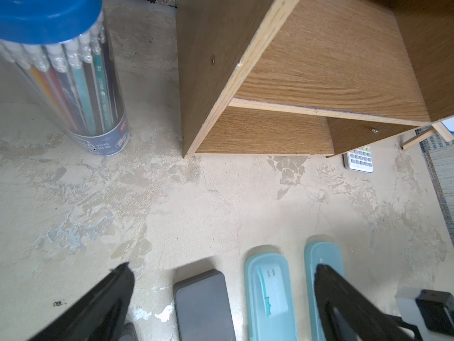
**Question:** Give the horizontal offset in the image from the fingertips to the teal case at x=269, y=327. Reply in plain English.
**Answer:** The TCP must translate sideways to align with the teal case at x=269, y=327, by 6.2 cm right.

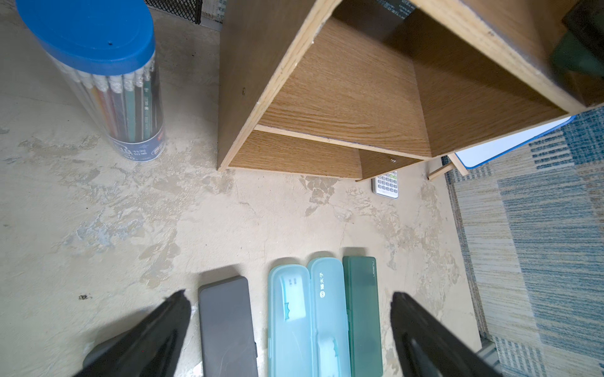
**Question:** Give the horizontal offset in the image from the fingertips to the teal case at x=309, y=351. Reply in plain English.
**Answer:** The TCP must translate sideways to align with the teal case at x=309, y=351, by 2.7 cm right.

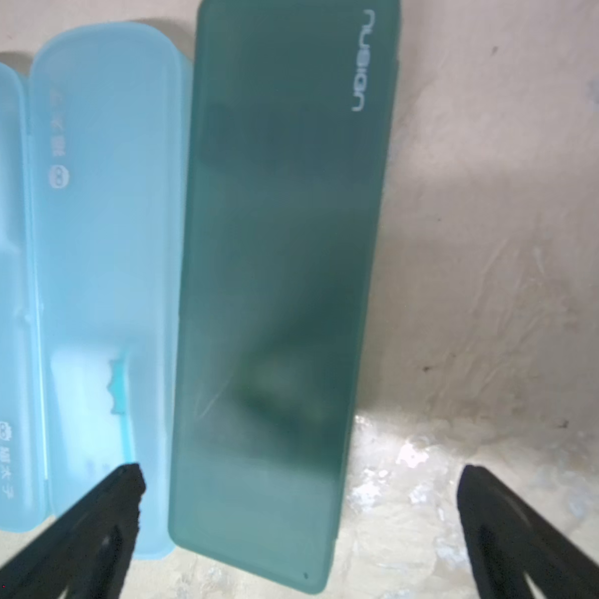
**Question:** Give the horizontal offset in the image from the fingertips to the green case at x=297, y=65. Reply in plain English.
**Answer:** The TCP must translate sideways to align with the green case at x=297, y=65, by 0.2 cm left.

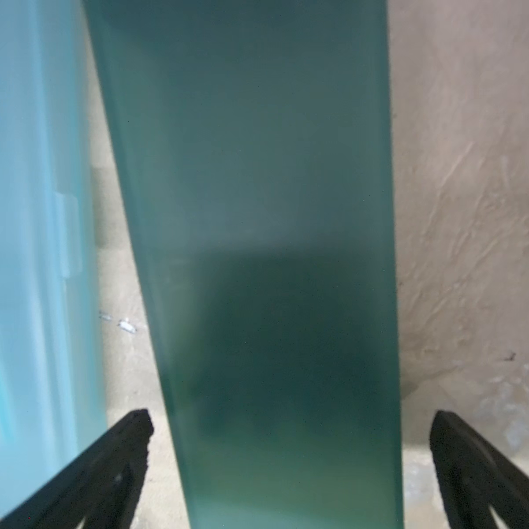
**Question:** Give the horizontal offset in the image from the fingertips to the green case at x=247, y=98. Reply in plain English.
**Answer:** The TCP must translate sideways to align with the green case, by 1.4 cm left.

